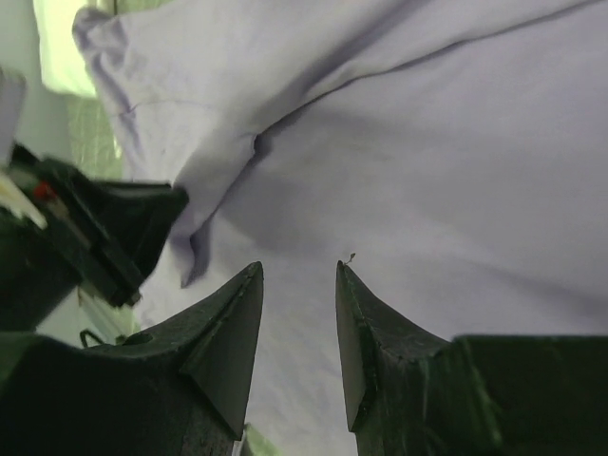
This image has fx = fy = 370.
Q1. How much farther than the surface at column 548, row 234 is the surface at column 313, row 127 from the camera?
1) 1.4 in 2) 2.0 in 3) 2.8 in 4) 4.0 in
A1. 3) 2.8 in

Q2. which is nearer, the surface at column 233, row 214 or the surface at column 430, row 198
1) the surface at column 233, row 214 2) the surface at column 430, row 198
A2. 2) the surface at column 430, row 198

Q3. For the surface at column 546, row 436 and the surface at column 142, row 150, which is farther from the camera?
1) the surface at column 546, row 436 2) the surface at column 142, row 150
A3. 2) the surface at column 142, row 150

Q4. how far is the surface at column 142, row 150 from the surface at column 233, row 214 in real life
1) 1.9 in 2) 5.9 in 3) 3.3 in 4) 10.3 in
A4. 2) 5.9 in

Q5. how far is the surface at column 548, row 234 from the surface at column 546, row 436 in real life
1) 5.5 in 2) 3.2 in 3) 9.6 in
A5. 1) 5.5 in

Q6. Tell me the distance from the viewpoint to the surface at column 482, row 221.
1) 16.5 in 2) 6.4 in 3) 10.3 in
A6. 2) 6.4 in

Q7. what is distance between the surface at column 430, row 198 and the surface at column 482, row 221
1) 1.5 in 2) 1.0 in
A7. 2) 1.0 in

